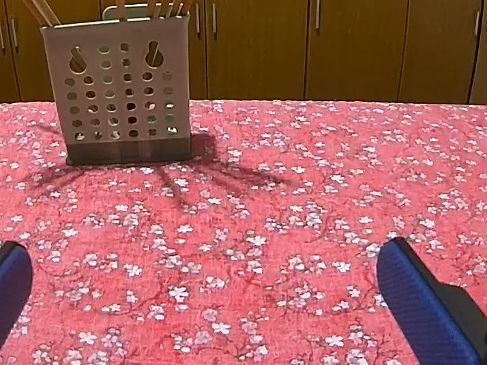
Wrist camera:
**From this view, does the utensil holder @ (118, 76) appear narrower than 20 centimeters? Answer in JSON.**
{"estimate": true}

**Is the utensil holder @ (118, 76) farther from the camera or closer to it than the red floral cloth @ (205, 335)? Answer in JSON.**
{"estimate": "farther"}

**Seen from the wrist camera, is moving the red floral cloth @ (205, 335) toward the utensil holder @ (118, 76) a move to the right or to the left? Answer in JSON.**
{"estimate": "left"}

